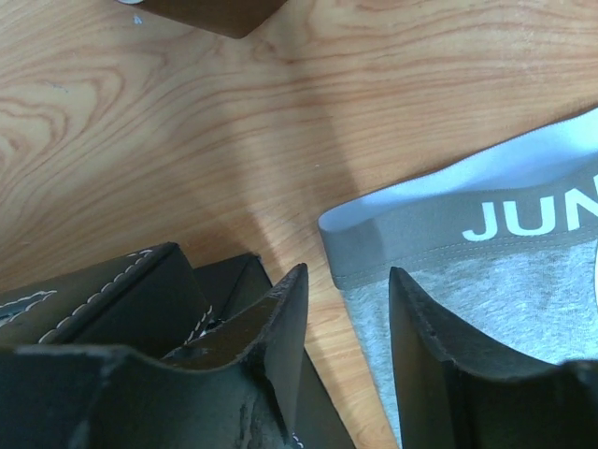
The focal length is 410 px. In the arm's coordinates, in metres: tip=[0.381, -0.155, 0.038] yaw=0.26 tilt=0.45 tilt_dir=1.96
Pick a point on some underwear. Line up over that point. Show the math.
Underwear: pixel (566, 238)
Spot straight below the gripper: (352, 247)
Gap right in the image ~ 0.083 m
Gap up in the image ~ 0.010 m
Image right, in the arm's axes = (cos(yaw), sin(yaw)) = (cos(0.26), sin(0.26)) = (0.966, 0.257)
Image up, in the arm's axes = (-sin(yaw), cos(yaw)) = (-0.257, 0.966)
Move = gap right * image right + gap up * image up = 0.083 * (0.966, 0.257) + 0.010 * (-0.257, 0.966) = (0.078, 0.031) m
New position = tip + move = (0.381, -0.155) + (0.078, 0.031) = (0.459, -0.124) m
Length of the move = sqrt(0.078**2 + 0.031**2) = 0.084 m
Lined up to begin with (within 0.02 m)? 0.084 >= 0.02, so no
